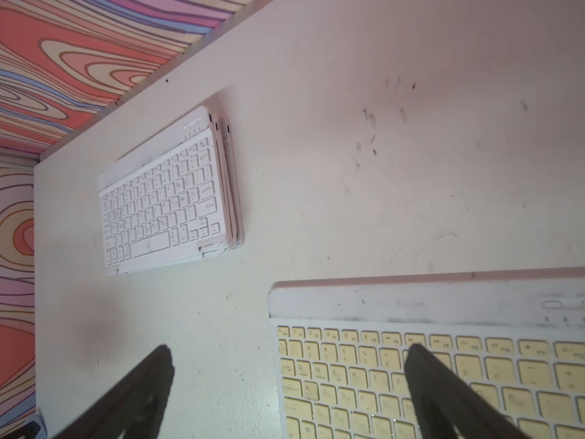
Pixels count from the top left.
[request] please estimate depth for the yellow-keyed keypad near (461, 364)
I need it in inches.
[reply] 6.9 in
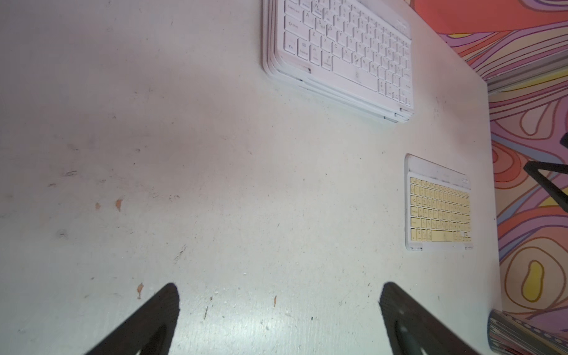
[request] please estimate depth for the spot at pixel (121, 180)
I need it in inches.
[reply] 6.1 in
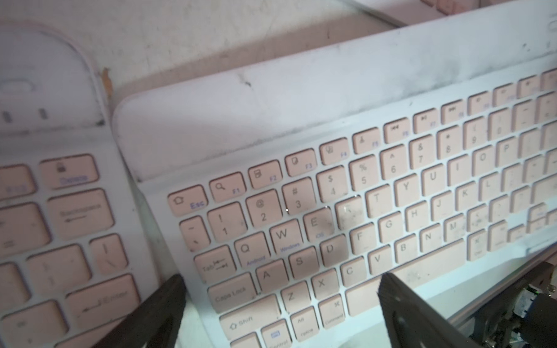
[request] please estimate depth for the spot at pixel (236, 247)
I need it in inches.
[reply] 3.7 in
